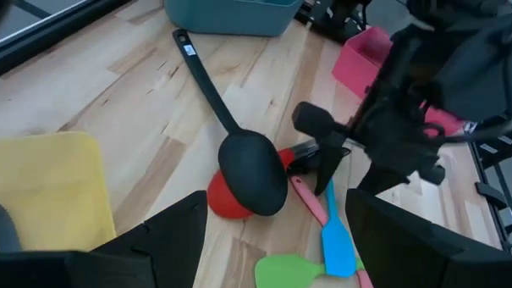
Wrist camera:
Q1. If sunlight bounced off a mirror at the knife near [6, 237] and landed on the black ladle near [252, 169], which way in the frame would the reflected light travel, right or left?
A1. Right.

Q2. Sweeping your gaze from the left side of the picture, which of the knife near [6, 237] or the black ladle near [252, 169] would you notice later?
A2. The black ladle.

